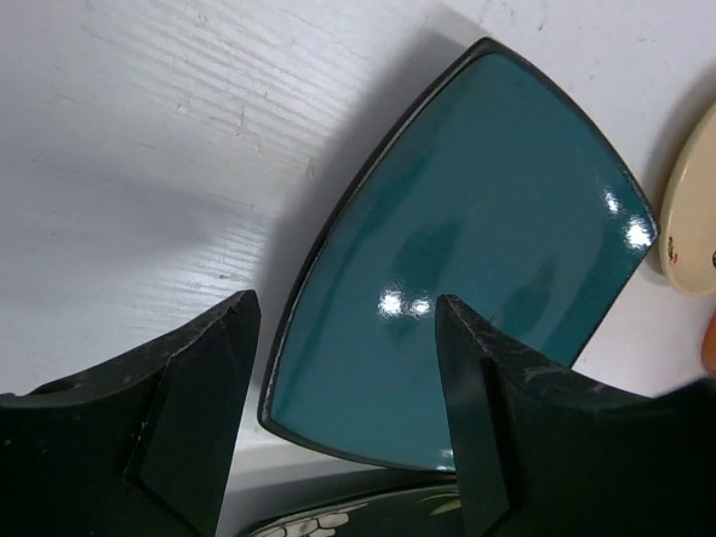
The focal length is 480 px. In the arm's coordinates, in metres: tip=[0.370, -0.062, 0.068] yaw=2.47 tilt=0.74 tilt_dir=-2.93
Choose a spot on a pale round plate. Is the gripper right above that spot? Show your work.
Pale round plate: pixel (708, 243)
Going straight down, the gripper lands at: (309, 275)
Offset right in the image: about 0.306 m
Offset up in the image: about -0.039 m (as if seen from straight overhead; perspective puts the point's pixel above the landing spot)
Image right, in the arm's axes = (cos(yaw), sin(yaw)) = (cos(2.47), sin(2.47)) = (-0.783, 0.622)
Image up, in the arm's axes = (-sin(yaw), cos(yaw)) = (-0.622, -0.783)
Move = offset right * image right + offset up * image up = 0.306 * (-0.783, 0.622) + (-0.039) * (-0.622, -0.783) = (-0.215, 0.221) m
Goal = tip + move = (0.370, -0.062) + (-0.215, 0.221) = (0.155, 0.159) m
Distance to move = sqrt((-0.215)^2 + 0.221^2) = 0.308 m
Lined up (within 0.02 m)? 0.308 >= 0.02, so no
